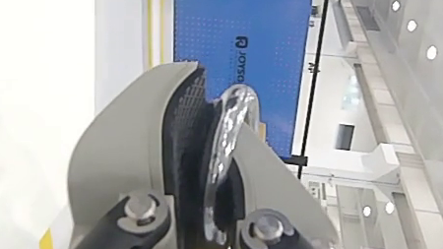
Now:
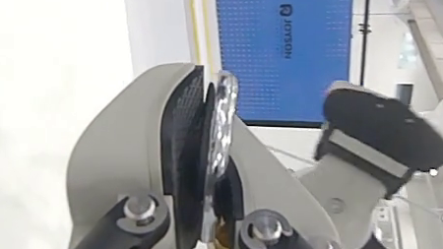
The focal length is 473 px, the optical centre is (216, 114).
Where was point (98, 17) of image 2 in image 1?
[69, 31]
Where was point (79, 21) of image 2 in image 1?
[50, 34]
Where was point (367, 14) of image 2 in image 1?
[318, 54]
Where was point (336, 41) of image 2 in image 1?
[287, 77]
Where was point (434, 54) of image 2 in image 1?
[376, 99]
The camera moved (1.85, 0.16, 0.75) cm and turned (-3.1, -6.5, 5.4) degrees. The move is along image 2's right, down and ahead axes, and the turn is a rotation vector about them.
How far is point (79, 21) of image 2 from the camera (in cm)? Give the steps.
Same point in image 1: (50, 34)
Lens distortion: small
With the camera's turn undone = (50, 34) rotated by (3.1, 6.5, -5.4) degrees = (99, 24)
Shift in x = 99 − 79 = 20 px
Pixels from centre = 99 − 216 = -117 px
Depth = (focal length × move right − pixels from centre × move ahead) ÷ shift = (473 × 1.85 − (-117) × 0.75) ÷ 20 = (875.05 − (-87.75)) ÷ 20 = 962.8 ÷ 20 = 48.1 cm
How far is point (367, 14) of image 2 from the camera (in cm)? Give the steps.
Same point in image 1: (318, 54)
Lens distortion: small
With the camera's turn undone = (318, 54) rotated by (3.1, 6.5, -5.4) degrees = (369, 13)
Shift in x = 369 − 367 = 2 px, too small to triangulate
Depth by eye ≈ 309.9 cm
